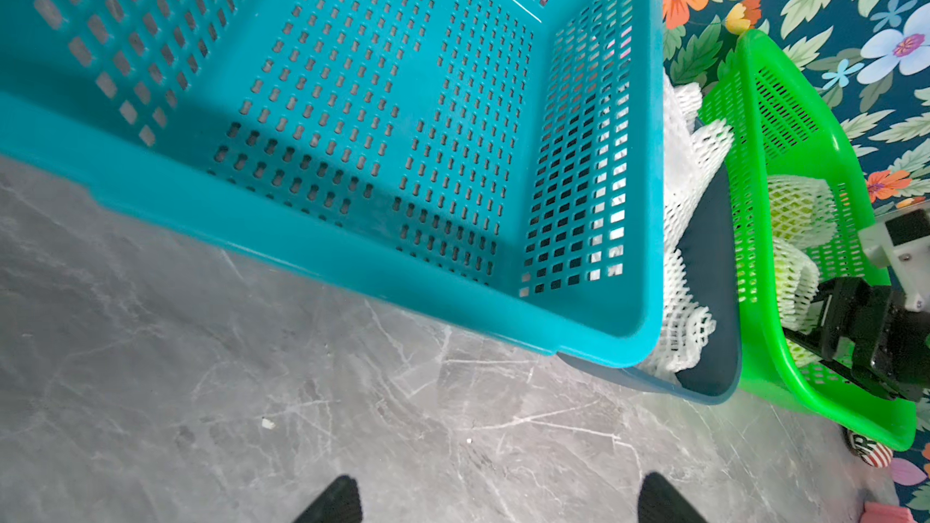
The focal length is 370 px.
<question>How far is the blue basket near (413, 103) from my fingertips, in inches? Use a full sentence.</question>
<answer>The distance separating the blue basket near (413, 103) from the fingertips is 9.6 in.</answer>
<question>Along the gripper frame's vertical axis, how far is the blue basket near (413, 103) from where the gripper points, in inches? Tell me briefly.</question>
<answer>It's 3.1 in up in the gripper's frame.</answer>
